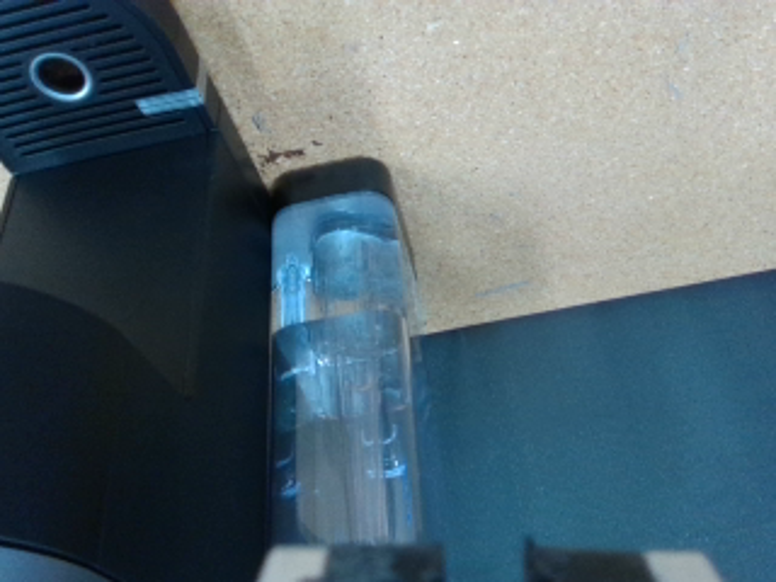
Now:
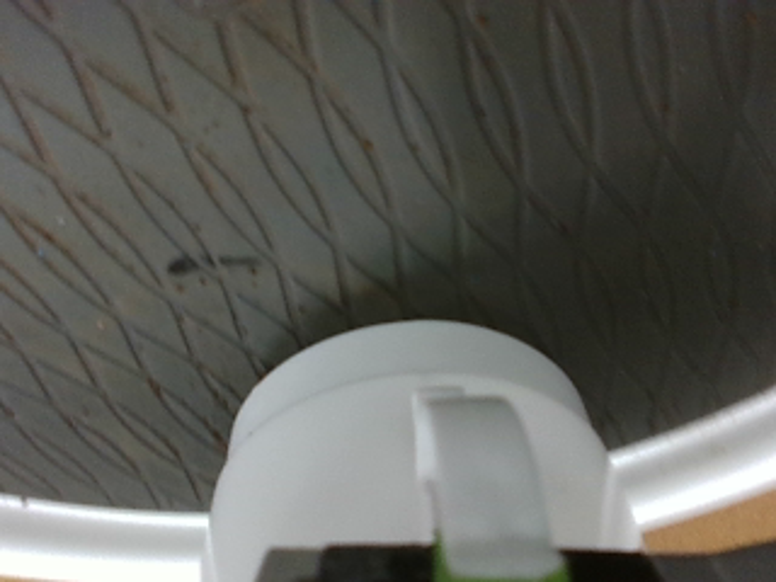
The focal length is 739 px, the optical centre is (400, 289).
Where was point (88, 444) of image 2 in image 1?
out of view
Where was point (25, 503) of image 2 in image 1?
out of view
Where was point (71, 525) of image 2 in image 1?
out of view
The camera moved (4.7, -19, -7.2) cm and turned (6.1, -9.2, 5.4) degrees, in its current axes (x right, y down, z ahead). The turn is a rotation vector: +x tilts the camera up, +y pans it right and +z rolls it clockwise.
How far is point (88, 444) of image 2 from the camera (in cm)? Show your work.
Same point in image 1: out of view, so can't triangulate
Estimated depth ≈ 14.9 cm
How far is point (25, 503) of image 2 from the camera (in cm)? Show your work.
Same point in image 1: out of view, so can't triangulate
Estimated depth ≈ 16.1 cm
